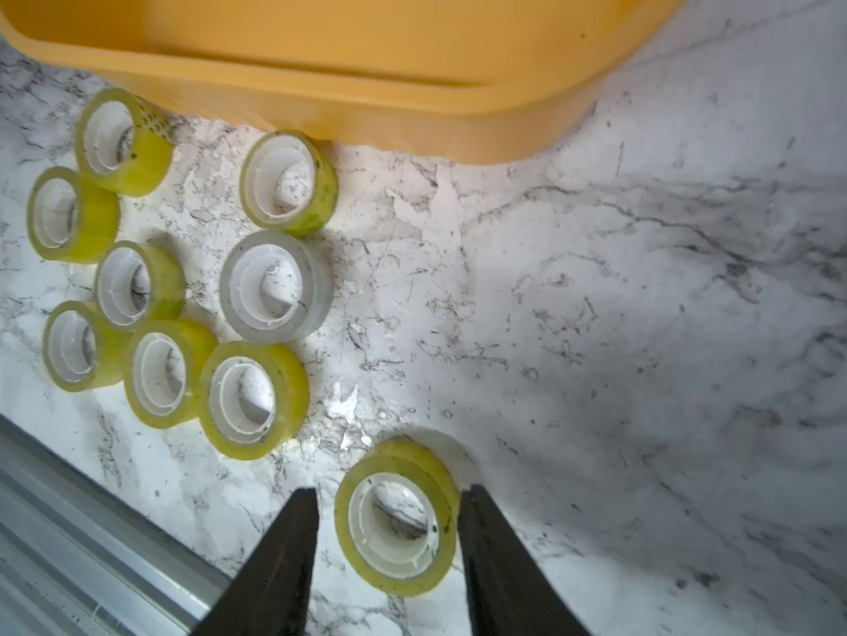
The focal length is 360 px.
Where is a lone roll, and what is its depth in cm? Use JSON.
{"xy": [395, 584], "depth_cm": 13.3}
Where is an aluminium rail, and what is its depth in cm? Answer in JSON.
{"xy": [31, 496], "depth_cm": 21.8}
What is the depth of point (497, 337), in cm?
14.2
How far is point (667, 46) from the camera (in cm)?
12.7
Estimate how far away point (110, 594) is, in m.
0.197
